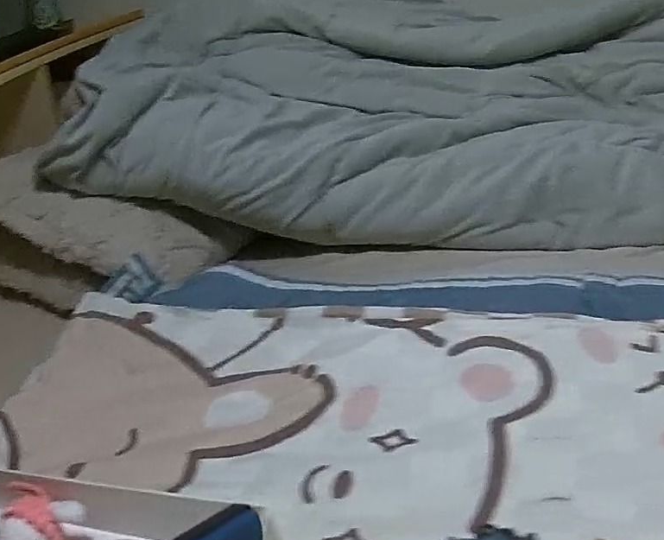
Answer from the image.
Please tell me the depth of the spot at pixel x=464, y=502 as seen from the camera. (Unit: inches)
~16.0 in
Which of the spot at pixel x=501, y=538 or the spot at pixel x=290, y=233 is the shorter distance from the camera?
the spot at pixel x=501, y=538
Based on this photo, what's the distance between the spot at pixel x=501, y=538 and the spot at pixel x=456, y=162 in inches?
~20.4 in
